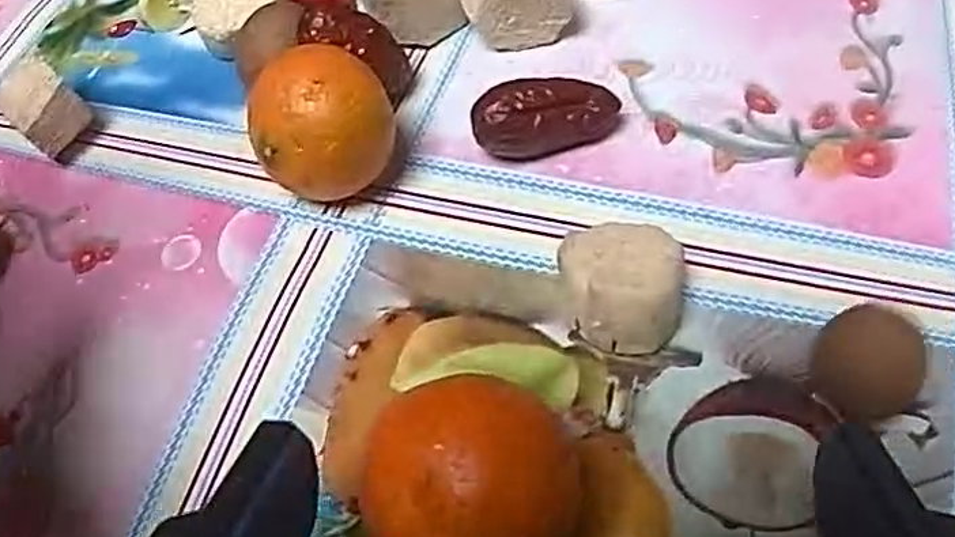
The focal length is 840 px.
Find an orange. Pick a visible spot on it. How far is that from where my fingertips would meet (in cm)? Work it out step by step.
Where the fingertips would meet: at (572, 441), depth ≈ 12.9 cm
Orange: at (474, 479), depth ≈ 11.2 cm
Ahead = object depth - fingertip depth = 11.2 - 12.9 = -1.7 cm
Right of the fingertips ≈ -1.4 cm
Down from the fingertips ≈ 0.1 cm
Distance = √(ahead² + right² + down²) = √((-1.7)² + (-1.4)² + 0.1²) = 2.2 cm
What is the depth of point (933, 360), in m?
0.15
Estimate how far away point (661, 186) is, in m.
0.18
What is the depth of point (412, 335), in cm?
15.9
